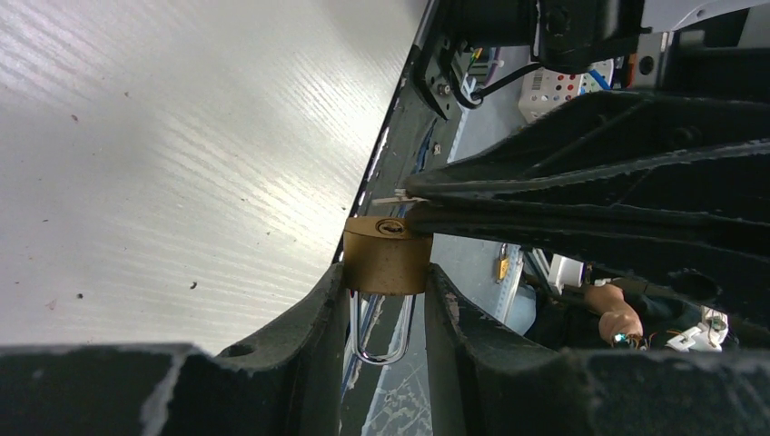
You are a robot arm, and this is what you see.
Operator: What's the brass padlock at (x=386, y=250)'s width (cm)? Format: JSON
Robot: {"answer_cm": 2.9}
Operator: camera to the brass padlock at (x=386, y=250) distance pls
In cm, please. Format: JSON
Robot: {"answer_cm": 12.7}
